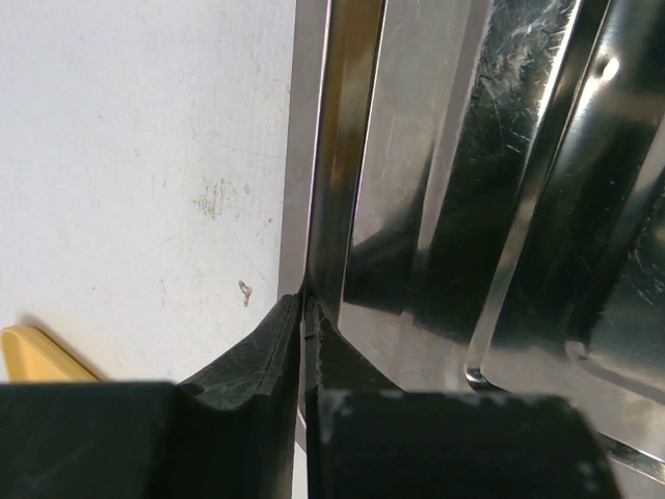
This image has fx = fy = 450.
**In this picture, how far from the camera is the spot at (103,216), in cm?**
Roughly 21.3 centimeters from the viewpoint.

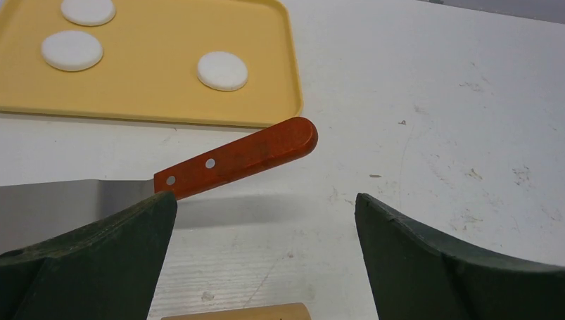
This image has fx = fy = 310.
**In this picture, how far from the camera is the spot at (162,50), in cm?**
Roughly 33.5 centimeters from the viewpoint.

